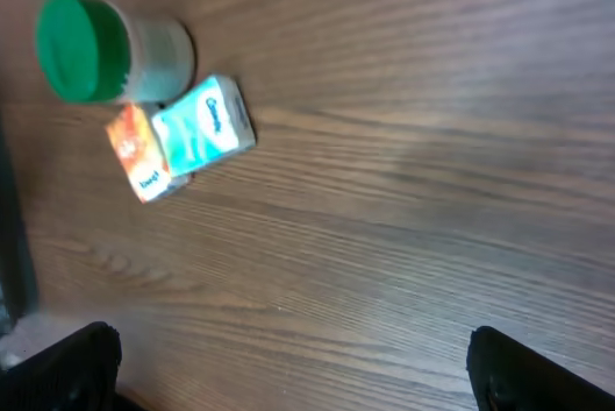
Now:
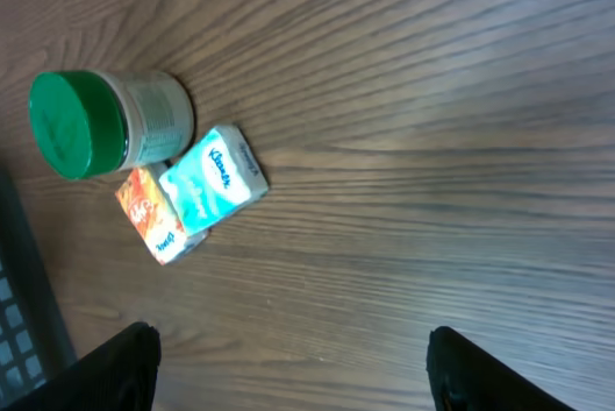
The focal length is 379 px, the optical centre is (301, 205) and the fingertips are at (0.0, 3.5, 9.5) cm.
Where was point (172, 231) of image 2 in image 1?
[158, 170]
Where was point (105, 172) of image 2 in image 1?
[103, 100]
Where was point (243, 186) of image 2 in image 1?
[233, 135]
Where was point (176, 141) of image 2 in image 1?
[173, 84]
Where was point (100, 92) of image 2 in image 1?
[112, 23]
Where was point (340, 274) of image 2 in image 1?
[308, 230]
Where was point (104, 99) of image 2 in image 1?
[114, 30]
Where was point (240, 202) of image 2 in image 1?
[227, 149]
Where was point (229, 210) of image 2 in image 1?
[216, 156]
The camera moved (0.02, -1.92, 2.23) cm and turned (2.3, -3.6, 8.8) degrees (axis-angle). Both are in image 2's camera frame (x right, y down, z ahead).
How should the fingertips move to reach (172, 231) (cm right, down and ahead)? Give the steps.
Same point in image 1: (158, 170)
Lens distortion: small
Without the rotation = (158, 170) rotated by (-2.3, 3.6, -8.8) degrees = (182, 206)
Parallax in y = 206 - 231 = -25 px
Pixels from centre = 206 - 205 = 1 px
Depth = (focal length · move down - pixels from centre · move ahead) / parallax = (379 · (-1.92) - 1 · 2.23) / (-25) = (-727.68 - 2.23) / (-25) = -729.91 / (-25) = 29.2 cm
Right of the camera = (x - centre x) · depth / focal length = (172 - 301) · 29.2 / 379 = -9.9 cm
Down from the camera = (y - centre y) · depth / focal length = (231 - 205) · 29.2 / 379 = 2.0 cm
From the fingertips = (right, down, depth) - fingertips = (-9.9, 2.0, 29.2) - (0.0, 3.5, 9.5) = (-9.9, -1.5, 19.7) cm
Is that point where the fingertips would close? no
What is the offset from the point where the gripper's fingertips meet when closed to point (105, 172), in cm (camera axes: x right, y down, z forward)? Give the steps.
Same point in image 1: (103, 100)
Lens distortion: small
Without the rotation = (103, 100) rotated by (-2.3, 3.6, -8.8) degrees = (122, 147)
Parallax in y = 147 - 172 = -25 px
Pixels from centre = 147 - 205 = -58 px
Depth = (focal length · move down - pixels from centre · move ahead) / parallax = (379 · (-1.92) - (-58) · 2.23) / (-25) = (-727.68 - (-129.34)) / (-25) = -598.34 / (-25) = 23.9 cm
Right of the camera = (x - centre x) · depth / focal length = (105 - 301) · 23.9 / 379 = -12.4 cm
Down from the camera = (y - centre y) · depth / focal length = (172 - 205) · 23.9 / 379 = -2.1 cm
From the fingertips = (right, down, depth) - fingertips = (-12.4, -2.1, 23.9) - (0.0, 3.5, 9.5) = (-12.4, -5.6, 14.4) cm
Is that point where the fingertips would close? no
